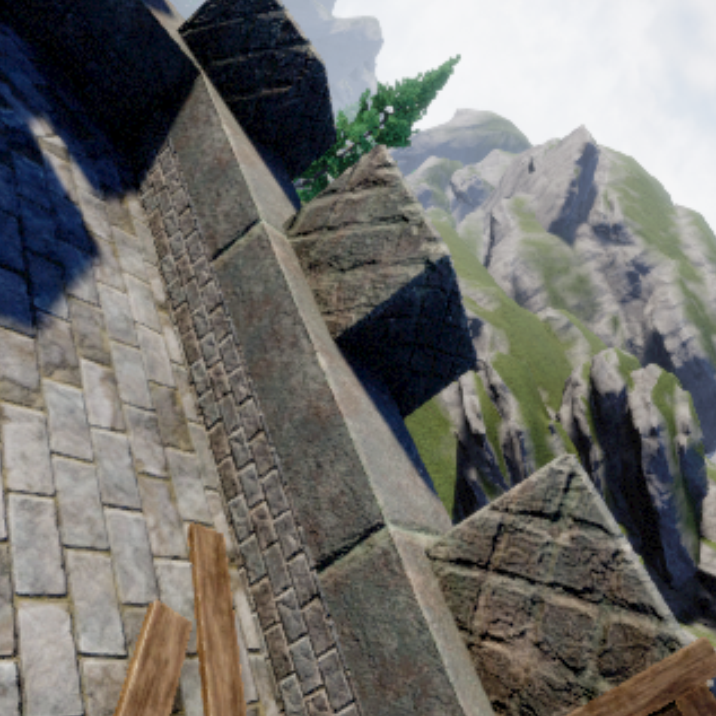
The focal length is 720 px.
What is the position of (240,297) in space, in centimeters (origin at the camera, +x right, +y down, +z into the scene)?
(-84, -46, 549)

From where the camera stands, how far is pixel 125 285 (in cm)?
569

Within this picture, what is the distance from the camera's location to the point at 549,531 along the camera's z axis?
385 cm

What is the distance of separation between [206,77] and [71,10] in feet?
4.42

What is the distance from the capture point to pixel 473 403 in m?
54.3

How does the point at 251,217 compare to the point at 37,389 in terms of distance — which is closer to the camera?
the point at 37,389

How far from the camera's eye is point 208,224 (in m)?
6.02

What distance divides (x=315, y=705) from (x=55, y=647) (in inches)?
55.5

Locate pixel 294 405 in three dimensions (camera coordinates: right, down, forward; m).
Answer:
(-0.38, 0.30, 4.81)

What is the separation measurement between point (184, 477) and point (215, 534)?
0.44 meters

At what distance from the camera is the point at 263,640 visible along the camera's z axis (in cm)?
434

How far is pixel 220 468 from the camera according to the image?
502 cm

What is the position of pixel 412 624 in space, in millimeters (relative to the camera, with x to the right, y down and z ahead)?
(305, 1394, 3812)

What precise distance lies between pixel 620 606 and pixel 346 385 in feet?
7.34

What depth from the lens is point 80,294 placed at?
5.12m

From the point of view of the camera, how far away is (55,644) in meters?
3.35

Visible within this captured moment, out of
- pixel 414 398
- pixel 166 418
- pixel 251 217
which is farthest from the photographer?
pixel 414 398

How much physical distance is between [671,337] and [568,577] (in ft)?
257

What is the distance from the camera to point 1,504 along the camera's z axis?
3593 millimetres

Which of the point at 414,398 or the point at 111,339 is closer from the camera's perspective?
the point at 111,339

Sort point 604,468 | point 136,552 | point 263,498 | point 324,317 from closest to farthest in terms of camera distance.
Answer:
point 136,552
point 263,498
point 324,317
point 604,468

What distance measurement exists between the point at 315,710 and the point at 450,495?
45.7m

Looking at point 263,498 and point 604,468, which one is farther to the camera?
point 604,468
